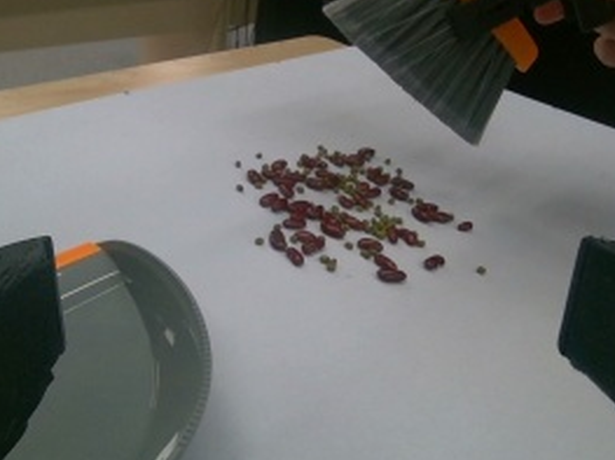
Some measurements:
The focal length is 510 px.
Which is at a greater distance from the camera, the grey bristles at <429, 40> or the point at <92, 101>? point at <92, 101>
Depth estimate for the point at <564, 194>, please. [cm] 42.5
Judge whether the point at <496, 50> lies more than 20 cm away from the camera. Yes
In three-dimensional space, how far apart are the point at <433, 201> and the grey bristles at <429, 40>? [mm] 110
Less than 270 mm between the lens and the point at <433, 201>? No
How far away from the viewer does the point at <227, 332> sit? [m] 0.241
